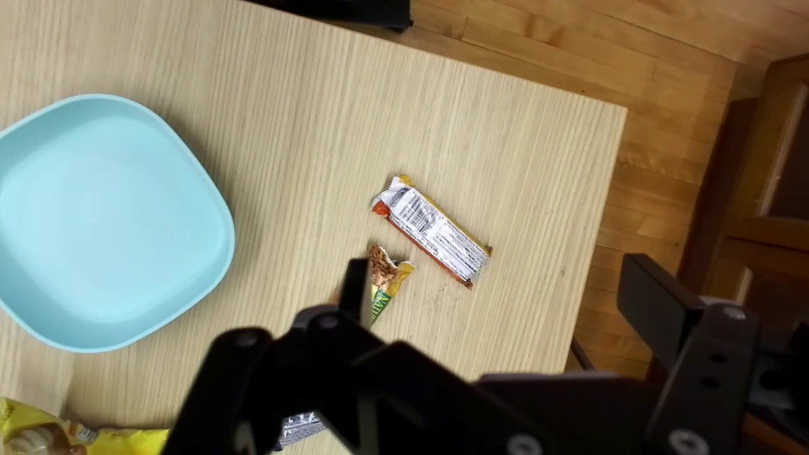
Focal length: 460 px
(1) The white-and-orange wrapped bar at <436, 230> length (inches)?
Solution: 4.6
(2) What is the direct line distance between the dark wrapped bar at <300, 429> and the orange-and-green bar at <382, 281> (inches)?
Solution: 6.3
(3) What's the actual width across the white-and-orange wrapped bar at <436, 230> (inches)?
Solution: 1.5
